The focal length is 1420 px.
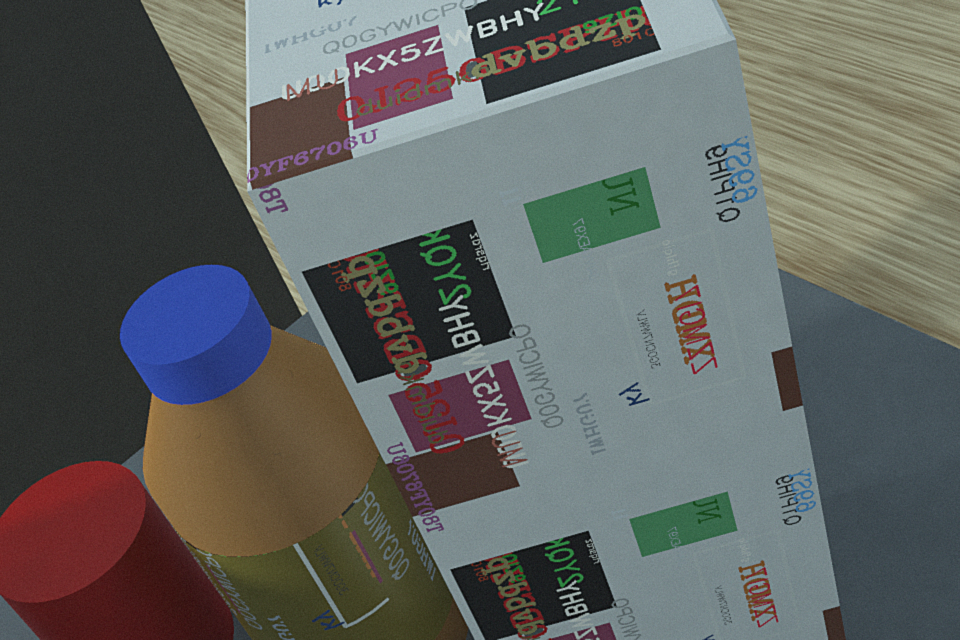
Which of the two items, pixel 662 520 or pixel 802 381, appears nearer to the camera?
pixel 662 520

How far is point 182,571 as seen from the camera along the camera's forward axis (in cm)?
38.1

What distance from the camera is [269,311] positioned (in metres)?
0.909

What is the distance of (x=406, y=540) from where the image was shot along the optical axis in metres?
0.348

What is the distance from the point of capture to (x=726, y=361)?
0.787 feet

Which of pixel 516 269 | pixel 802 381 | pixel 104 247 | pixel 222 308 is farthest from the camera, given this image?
pixel 104 247

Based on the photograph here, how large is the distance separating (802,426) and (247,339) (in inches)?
4.71

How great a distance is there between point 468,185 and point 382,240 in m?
0.016

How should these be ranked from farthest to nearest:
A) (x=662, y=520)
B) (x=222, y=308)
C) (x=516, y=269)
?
(x=222, y=308) → (x=662, y=520) → (x=516, y=269)

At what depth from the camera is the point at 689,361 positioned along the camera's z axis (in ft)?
0.784

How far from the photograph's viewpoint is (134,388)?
86.1 centimetres

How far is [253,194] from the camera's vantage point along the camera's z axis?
0.671 ft

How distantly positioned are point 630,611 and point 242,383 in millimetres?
96

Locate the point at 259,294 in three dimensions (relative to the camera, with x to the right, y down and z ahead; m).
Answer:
(-0.139, -0.016, 0.898)

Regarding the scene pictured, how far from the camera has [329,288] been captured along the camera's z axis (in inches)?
8.59

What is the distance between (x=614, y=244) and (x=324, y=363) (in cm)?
12.5

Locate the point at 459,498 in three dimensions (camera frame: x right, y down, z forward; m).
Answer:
(-0.004, 0.032, 0.255)

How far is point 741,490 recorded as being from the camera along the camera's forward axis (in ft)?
0.864

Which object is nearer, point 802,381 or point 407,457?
point 407,457

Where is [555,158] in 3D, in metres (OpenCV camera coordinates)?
(0.011, -0.024, 0.207)

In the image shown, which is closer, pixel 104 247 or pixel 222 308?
pixel 222 308

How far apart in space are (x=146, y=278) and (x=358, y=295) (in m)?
0.641

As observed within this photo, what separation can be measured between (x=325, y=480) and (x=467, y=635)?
0.292 feet
